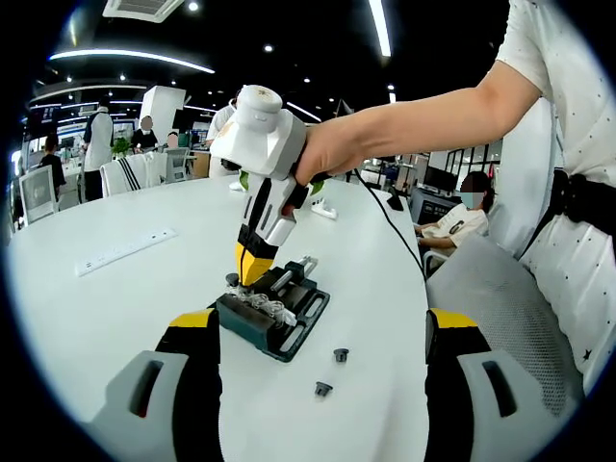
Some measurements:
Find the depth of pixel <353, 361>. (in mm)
212
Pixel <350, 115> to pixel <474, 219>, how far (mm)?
1117
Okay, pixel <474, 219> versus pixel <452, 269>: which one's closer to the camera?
pixel <452, 269>
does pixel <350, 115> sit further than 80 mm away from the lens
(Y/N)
Y
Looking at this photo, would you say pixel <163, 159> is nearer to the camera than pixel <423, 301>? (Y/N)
N
